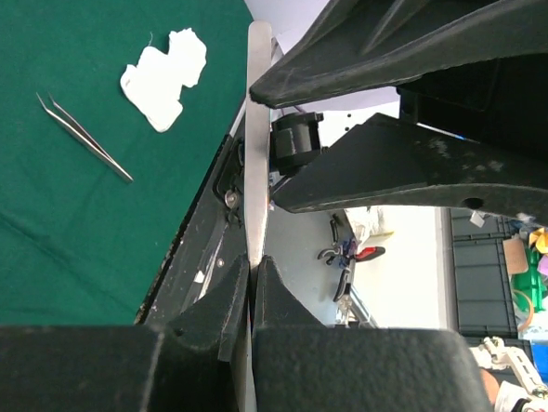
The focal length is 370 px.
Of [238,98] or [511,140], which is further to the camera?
[238,98]

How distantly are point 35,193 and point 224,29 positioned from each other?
0.42 meters

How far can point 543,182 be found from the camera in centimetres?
13.6

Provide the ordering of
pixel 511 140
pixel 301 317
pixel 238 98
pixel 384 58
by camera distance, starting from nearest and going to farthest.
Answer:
pixel 301 317, pixel 384 58, pixel 511 140, pixel 238 98

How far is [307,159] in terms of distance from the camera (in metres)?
0.50

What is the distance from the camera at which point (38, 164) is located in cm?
31.6

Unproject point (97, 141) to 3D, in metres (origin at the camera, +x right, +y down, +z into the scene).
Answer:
(-0.180, -0.065, 0.371)

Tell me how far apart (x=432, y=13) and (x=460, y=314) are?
2403 mm

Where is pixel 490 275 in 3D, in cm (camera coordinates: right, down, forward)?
(132.3, 42.5, 219.3)

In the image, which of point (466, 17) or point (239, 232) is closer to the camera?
point (466, 17)

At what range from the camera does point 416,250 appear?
2.56 m

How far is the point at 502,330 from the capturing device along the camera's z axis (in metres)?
2.00

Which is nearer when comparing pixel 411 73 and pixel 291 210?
pixel 411 73

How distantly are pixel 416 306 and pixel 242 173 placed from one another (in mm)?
2121

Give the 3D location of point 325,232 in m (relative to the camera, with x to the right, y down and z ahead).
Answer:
(0.122, 0.064, 0.862)

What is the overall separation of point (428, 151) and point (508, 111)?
33 mm

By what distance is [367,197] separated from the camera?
0.474 ft

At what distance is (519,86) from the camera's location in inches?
5.27

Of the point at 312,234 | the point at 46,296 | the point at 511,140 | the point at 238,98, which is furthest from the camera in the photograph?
the point at 312,234

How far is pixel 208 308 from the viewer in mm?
90

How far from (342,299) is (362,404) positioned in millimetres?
871

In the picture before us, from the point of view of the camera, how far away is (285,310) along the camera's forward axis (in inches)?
3.47

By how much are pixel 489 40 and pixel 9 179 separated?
1.105 ft
